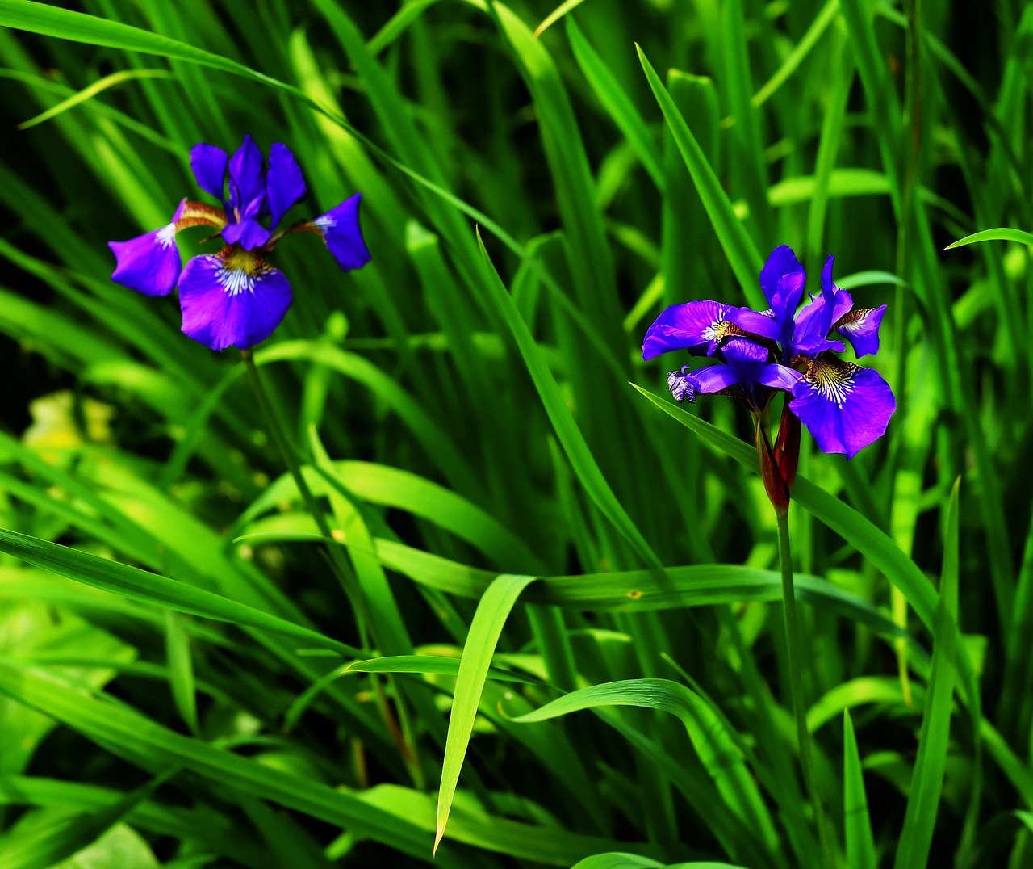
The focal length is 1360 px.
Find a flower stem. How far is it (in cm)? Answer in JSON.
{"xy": [797, 675], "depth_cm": 40.0}
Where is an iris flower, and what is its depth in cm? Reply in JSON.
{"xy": [785, 358], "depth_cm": 38.8}
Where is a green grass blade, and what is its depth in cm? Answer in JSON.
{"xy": [934, 712], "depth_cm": 43.0}
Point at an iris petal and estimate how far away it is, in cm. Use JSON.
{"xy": [232, 303], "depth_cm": 43.2}
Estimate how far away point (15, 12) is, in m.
0.394
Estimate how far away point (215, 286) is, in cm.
43.8
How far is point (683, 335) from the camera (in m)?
0.380
